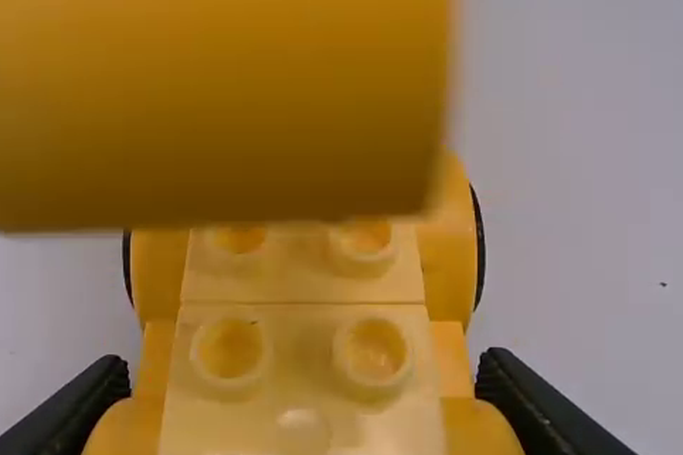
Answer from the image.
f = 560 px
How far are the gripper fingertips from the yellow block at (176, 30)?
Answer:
3.0 in
